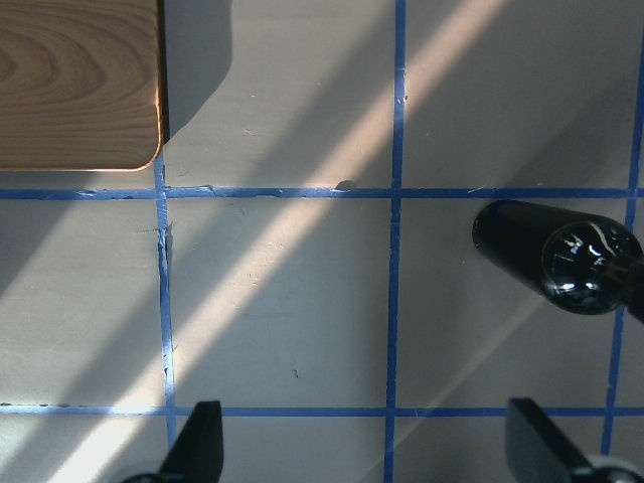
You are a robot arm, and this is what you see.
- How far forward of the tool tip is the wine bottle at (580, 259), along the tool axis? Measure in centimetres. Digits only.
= 15.0
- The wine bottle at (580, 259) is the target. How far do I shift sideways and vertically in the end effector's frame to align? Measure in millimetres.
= 156 to the right / 31 up
